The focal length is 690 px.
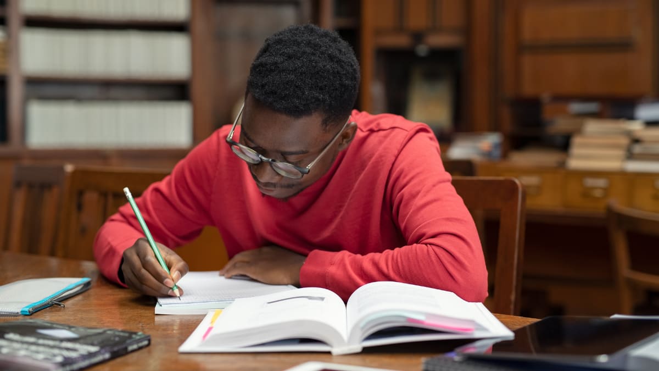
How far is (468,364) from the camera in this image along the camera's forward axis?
2.41 feet

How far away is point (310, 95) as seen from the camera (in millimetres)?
1129

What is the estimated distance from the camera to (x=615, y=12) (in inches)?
134

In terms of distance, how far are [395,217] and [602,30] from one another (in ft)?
8.65

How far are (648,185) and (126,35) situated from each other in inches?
114

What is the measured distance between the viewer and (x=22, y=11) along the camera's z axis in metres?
3.80

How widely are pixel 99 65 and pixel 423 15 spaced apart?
1895mm

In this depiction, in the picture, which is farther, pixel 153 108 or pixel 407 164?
pixel 153 108

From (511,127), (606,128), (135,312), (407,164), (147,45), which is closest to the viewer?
(135,312)

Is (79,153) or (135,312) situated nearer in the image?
(135,312)

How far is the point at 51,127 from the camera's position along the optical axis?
3951 millimetres

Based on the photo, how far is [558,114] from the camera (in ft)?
11.7

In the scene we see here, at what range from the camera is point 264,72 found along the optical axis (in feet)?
3.78

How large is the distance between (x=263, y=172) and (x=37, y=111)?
3.17m

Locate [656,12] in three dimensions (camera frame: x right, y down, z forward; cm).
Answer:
(160, -85, 337)

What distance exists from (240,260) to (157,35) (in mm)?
3045

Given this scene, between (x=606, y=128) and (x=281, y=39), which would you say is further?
(x=606, y=128)

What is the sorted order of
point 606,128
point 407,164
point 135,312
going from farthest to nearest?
1. point 606,128
2. point 407,164
3. point 135,312

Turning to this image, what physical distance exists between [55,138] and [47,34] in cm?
59

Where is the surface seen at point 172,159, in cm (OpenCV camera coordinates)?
(-91, -15, 397)

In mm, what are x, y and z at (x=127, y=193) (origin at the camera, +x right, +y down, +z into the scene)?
(-330, 13, 1122)

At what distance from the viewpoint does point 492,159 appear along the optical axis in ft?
10.6

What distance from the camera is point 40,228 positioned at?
1.98m
